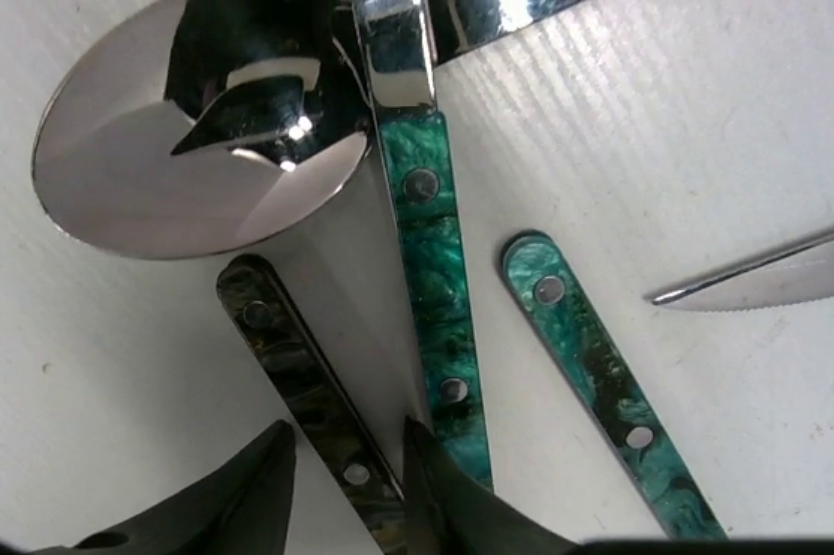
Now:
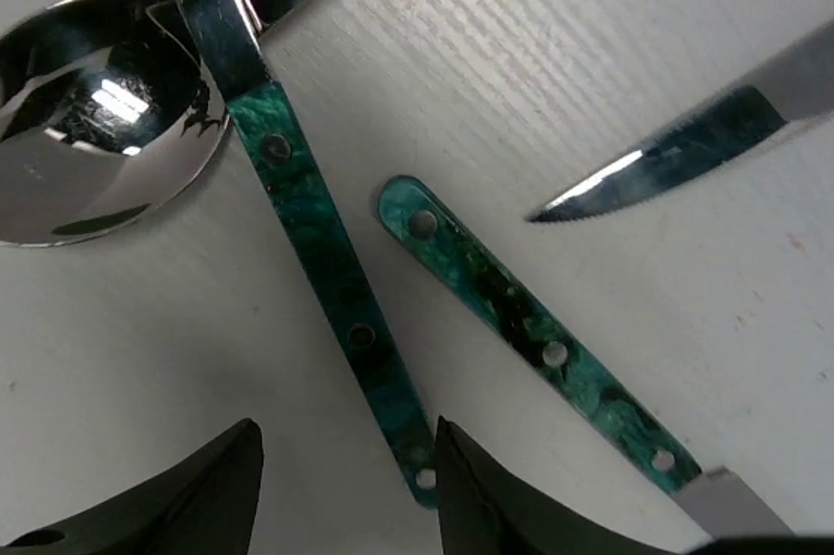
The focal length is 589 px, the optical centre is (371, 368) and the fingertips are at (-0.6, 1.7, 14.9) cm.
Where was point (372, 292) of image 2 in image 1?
[475, 349]
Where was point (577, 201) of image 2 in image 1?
[707, 291]
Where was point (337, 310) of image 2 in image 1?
[436, 359]
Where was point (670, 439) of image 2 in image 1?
[719, 530]
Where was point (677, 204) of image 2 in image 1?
[799, 310]
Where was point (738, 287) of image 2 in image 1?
[829, 400]
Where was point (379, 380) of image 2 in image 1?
[457, 434]
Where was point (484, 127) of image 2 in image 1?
[632, 198]
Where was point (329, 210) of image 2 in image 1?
[457, 258]
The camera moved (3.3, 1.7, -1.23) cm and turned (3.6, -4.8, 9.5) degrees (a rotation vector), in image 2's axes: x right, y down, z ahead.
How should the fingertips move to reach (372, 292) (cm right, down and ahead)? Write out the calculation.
Match in image 1: (475, 349)
Lens distortion: small
With the camera's turn undone = (475, 349) rotated by (-3.6, 4.8, -9.5) degrees = (525, 365)
Disparity in x = 525 - 372 = 153 px
Pixels from centre = 525 - 371 = 154 px
Depth = (focal length * move right - pixels from centre * move ahead) / disparity = (589 * 3.3 - 154 * (-1.23)) / 153 = (1943.7 - (-189.42)) / 153 = 2133.12 / 153 = 13.9 cm
Right of the camera = (x - centre x) * depth / focal length = (372 - 371) * 13.9 / 589 = 0.0 cm
Down from the camera = (y - centre y) * depth / focal length = (292 - 368) * 13.9 / 589 = -1.8 cm
From the fingertips = (right, down, depth) - fingertips = (0.0, -1.8, 13.9) - (-0.6, 1.7, 14.9) = (0.6, -3.5, -1.0) cm
Would the fingertips close on that exact spot? no
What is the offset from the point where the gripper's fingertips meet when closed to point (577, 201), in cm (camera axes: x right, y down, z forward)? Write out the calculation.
Match in image 1: (707, 291)
Lens distortion: small
With the camera's turn undone = (707, 291) rotated by (-3.6, 4.8, -9.5) degrees = (757, 264)
Disparity in x = 757 - 577 = 180 px
Pixels from centre = 757 - 371 = 386 px
Depth = (focal length * move right - pixels from centre * move ahead) / disparity = (589 * 3.3 - 386 * (-1.23)) / 180 = (1943.7 - (-474.78)) / 180 = 2418.48 / 180 = 13.4 cm
Right of the camera = (x - centre x) * depth / focal length = (577 - 371) * 13.4 / 589 = 4.7 cm
Down from the camera = (y - centre y) * depth / focal length = (201 - 368) * 13.4 / 589 = -3.8 cm
From the fingertips = (right, down, depth) - fingertips = (4.7, -3.8, 13.4) - (-0.6, 1.7, 14.9) = (5.3, -5.5, -1.5) cm
Would the fingertips close on that exact spot? no
